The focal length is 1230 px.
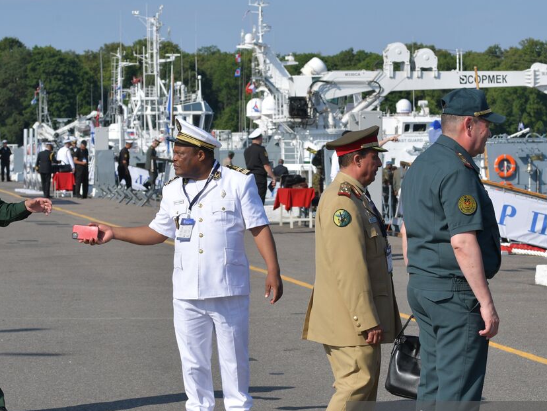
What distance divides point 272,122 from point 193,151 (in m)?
43.6

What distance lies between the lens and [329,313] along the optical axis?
6192mm

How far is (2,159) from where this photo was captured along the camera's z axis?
57.1m

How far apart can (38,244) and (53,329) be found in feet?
35.8

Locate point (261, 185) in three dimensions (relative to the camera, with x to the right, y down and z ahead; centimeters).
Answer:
(-22, -39, 2411)

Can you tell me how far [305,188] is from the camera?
26.6 metres

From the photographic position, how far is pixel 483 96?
5697 millimetres

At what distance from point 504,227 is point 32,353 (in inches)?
444

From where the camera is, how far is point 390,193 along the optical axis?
25444mm

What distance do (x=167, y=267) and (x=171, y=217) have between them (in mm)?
11212

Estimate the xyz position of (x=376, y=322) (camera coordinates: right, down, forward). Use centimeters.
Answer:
(51, 58, 608)

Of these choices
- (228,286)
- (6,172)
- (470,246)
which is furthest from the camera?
(6,172)

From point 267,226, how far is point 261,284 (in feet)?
27.0

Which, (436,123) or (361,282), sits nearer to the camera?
(361,282)

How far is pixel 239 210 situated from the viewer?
24.4 ft

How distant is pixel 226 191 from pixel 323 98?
1544 inches

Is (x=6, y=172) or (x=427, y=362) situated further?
(x=6, y=172)

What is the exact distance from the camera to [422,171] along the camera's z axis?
562cm

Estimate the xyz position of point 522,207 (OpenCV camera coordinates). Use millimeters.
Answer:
(4042, 31, 19946)

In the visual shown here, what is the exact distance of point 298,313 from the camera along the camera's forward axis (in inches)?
523

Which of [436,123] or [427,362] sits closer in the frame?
[427,362]

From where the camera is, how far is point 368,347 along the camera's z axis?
6.13 metres

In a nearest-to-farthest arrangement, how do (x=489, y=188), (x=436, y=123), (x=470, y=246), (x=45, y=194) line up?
(x=470, y=246) → (x=489, y=188) → (x=436, y=123) → (x=45, y=194)
